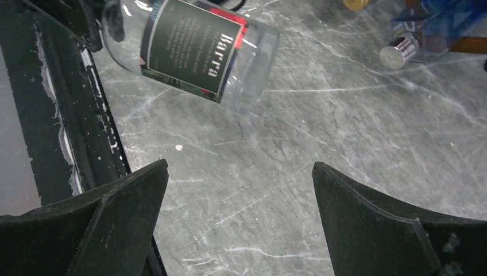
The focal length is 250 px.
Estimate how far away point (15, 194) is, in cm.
32.8
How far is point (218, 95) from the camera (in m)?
0.232
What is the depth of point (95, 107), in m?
0.365
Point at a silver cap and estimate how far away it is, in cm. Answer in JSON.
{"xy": [398, 53], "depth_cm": 30.3}
